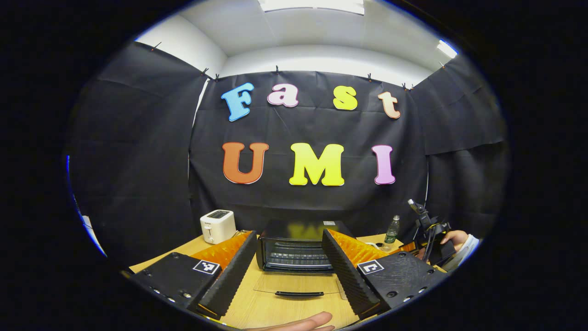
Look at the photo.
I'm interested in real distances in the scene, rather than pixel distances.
The straight-line distance between point x=359, y=71 and point x=380, y=222 is 135.3 cm.
Seen from the camera, of point x=359, y=71 and point x=380, y=222 the further one is point x=359, y=71.
The camera sees point x=336, y=218 at a depth of 78.7 cm.
The estimated depth of point x=369, y=194 from the camera is 78.7 cm.
Relative to the camera, point x=275, y=237 sits at a depth of 39.4 cm.
Depth comparison of point x=341, y=201 and point x=316, y=260: the farther is point x=341, y=201.
